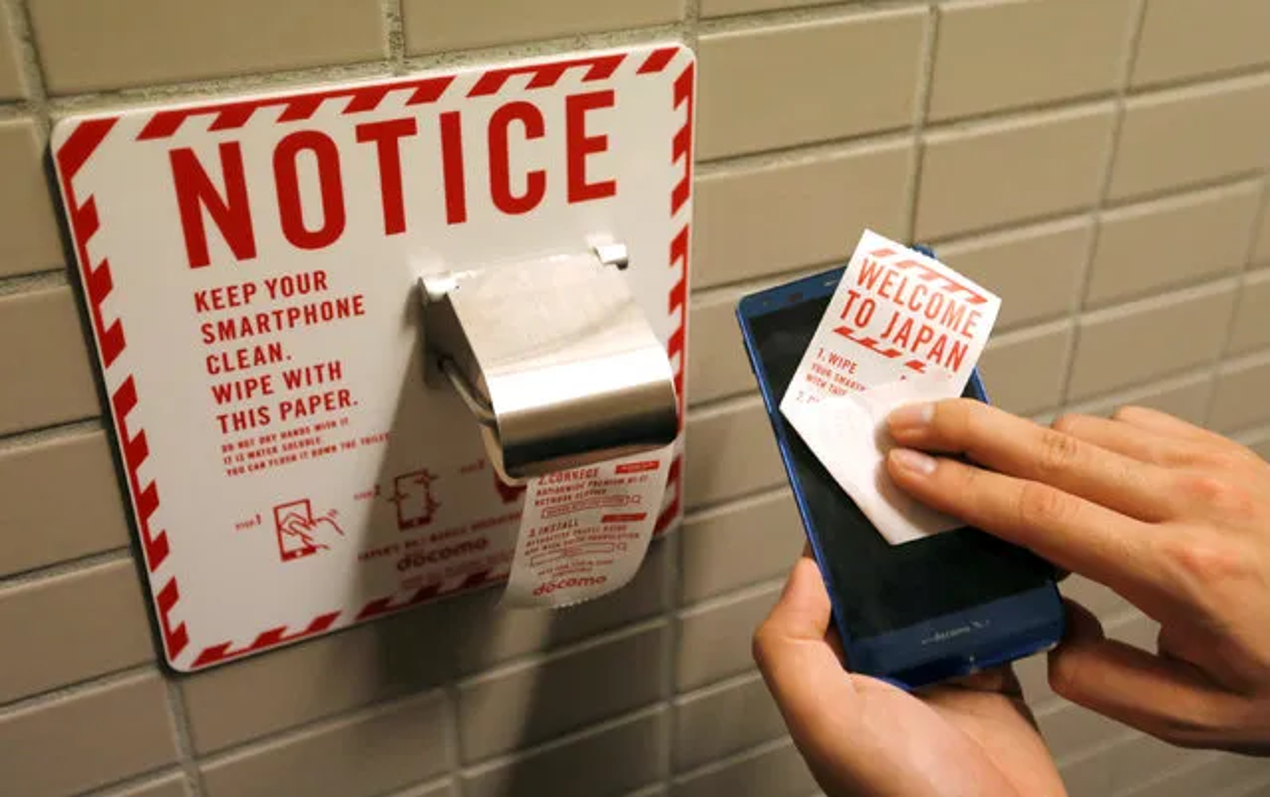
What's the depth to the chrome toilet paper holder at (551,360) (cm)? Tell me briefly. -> The chrome toilet paper holder at (551,360) sits about 50.4 centimeters away.
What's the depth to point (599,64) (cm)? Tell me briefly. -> Point (599,64) sits about 54.7 centimeters away.
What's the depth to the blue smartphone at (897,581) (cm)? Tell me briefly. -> The blue smartphone at (897,581) sits about 57.2 centimeters away.
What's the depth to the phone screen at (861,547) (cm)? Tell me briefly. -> The phone screen at (861,547) sits about 56.9 centimeters away.
